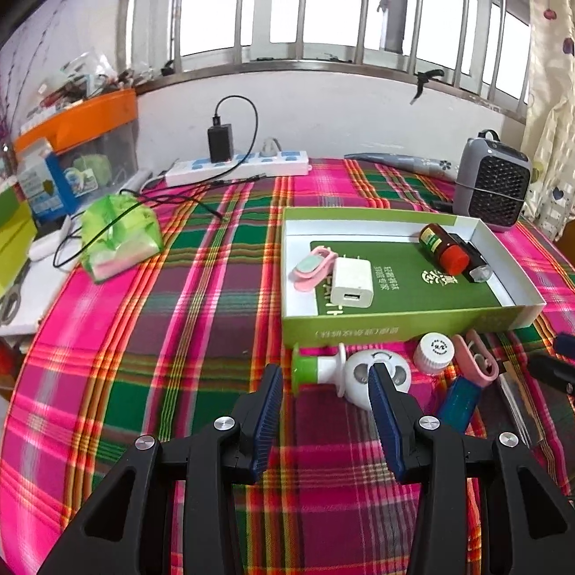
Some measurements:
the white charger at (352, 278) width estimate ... 0.03 m
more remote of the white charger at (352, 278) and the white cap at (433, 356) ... the white charger
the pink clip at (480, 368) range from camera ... 0.18 m
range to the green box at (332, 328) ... 0.18 m
